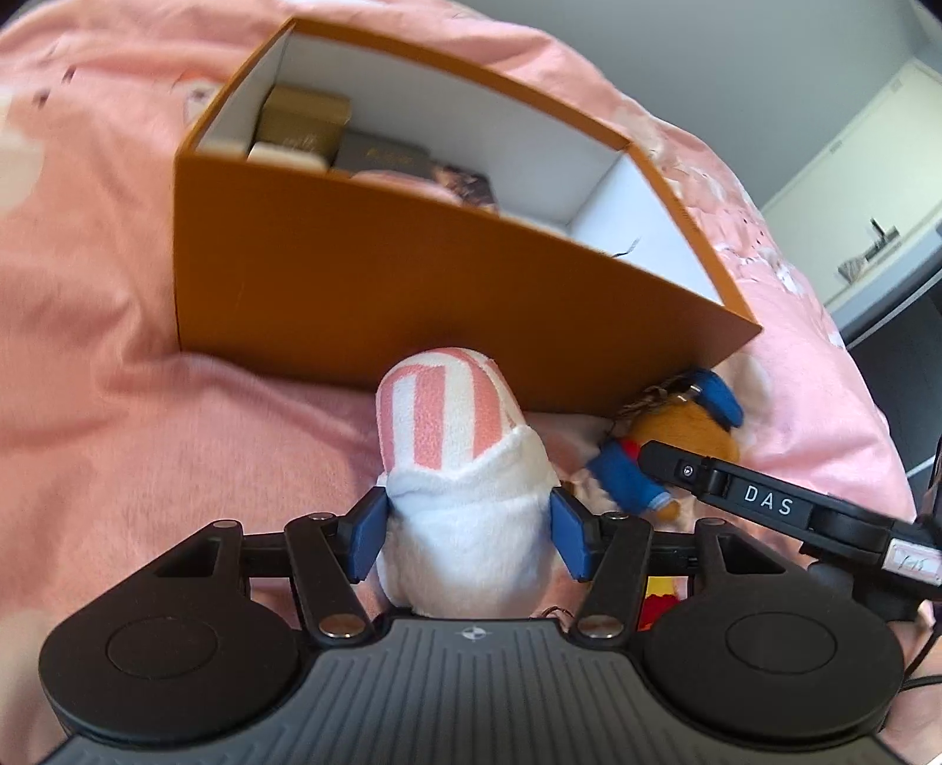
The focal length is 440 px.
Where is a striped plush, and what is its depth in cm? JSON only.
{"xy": [453, 446], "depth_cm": 13.1}
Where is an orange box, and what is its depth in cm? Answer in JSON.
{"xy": [377, 276], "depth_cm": 15.0}
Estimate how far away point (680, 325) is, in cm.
20.3
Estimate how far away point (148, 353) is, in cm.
15.8
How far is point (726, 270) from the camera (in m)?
0.25
